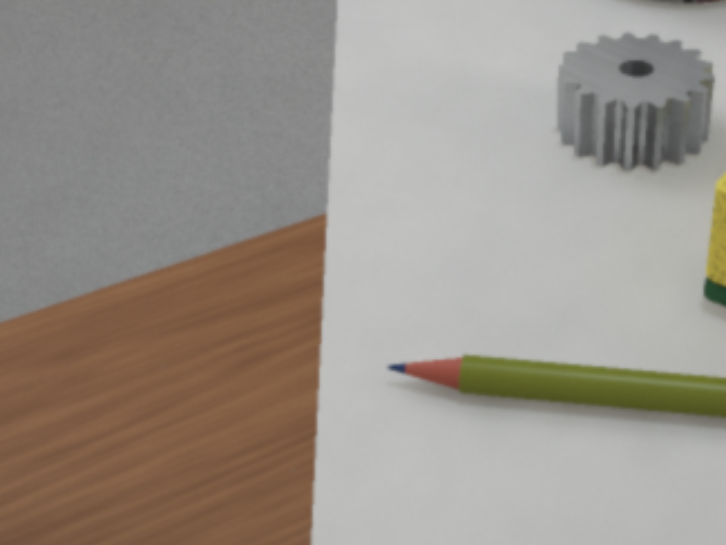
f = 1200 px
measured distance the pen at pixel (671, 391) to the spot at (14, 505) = 37.4 cm
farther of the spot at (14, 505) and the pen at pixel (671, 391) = The spot at (14, 505)
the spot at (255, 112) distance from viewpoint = 245.8 cm
